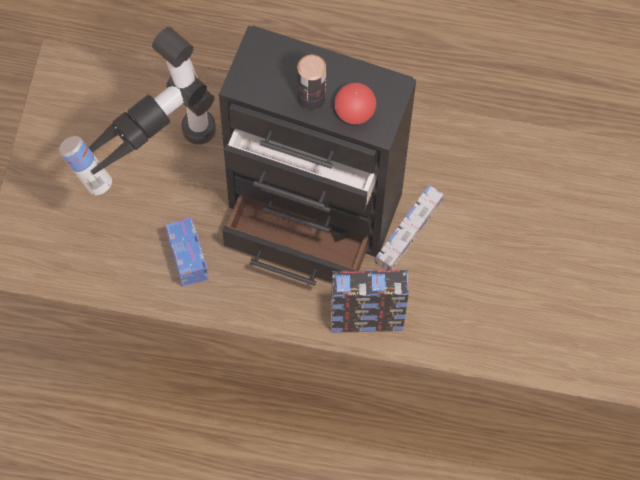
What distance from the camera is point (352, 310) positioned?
3756 millimetres

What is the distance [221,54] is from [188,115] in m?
1.144

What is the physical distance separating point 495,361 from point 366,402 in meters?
0.890

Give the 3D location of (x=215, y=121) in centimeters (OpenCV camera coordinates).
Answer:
(-23.4, -26.5, 407.0)

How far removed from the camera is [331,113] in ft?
11.398

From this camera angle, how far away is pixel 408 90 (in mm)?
3494

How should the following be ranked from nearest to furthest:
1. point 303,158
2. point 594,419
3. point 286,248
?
1. point 303,158
2. point 286,248
3. point 594,419

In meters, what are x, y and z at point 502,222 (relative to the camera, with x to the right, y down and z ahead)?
(0.400, -0.038, 3.983)

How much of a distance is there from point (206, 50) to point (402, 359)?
153.9 centimetres

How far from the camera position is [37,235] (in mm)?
3960

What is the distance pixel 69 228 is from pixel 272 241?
1.503 ft

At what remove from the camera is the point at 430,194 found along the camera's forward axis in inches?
155.71

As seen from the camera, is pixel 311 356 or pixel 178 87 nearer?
pixel 178 87

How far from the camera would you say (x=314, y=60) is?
336.6cm

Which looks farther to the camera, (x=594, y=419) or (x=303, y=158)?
(x=594, y=419)

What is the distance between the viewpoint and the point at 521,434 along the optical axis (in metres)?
4.668

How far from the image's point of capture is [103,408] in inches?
184.41
